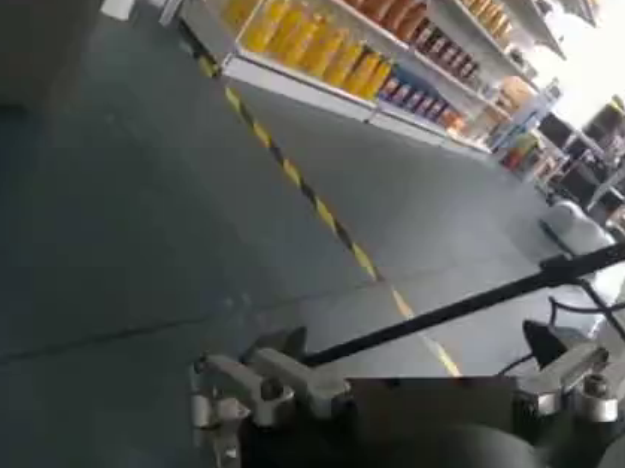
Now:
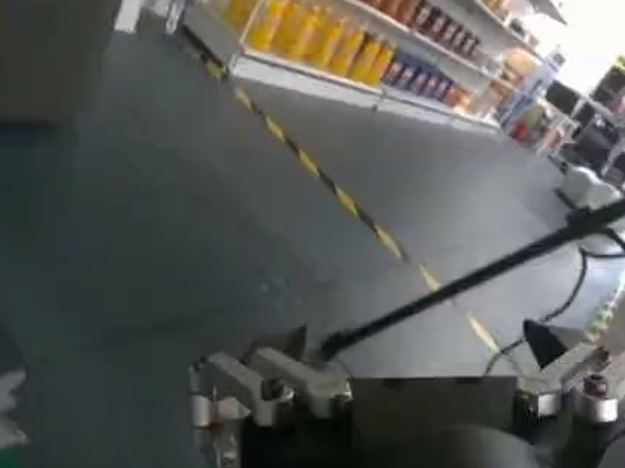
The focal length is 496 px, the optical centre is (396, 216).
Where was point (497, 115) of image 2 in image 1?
[489, 141]
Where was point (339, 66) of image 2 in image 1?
[334, 76]
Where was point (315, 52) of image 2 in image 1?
[312, 60]
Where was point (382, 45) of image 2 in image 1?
[380, 60]
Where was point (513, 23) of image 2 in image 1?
[513, 52]
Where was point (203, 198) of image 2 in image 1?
[175, 200]
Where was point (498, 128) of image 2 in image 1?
[489, 154]
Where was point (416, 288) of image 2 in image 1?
[387, 312]
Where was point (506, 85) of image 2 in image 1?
[501, 112]
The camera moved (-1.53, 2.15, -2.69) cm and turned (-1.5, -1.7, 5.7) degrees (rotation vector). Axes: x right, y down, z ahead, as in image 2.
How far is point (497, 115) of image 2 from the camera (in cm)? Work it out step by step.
In image 1: (489, 141)
Lens distortion: small
Corrected for the turn = (489, 141) rotated by (1.5, 1.7, -5.7) degrees = (496, 117)
Parallax in y = 117 - 115 = 2 px, too small to triangulate
Estimated depth: about 399.1 cm
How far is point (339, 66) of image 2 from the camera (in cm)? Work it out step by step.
In image 1: (334, 76)
Lens distortion: small
Corrected for the turn = (334, 76) rotated by (1.5, 1.7, -5.7) degrees = (334, 69)
Parallax in x = 334 - 339 = -5 px, too small to triangulate
Estimated depth: about 213.5 cm
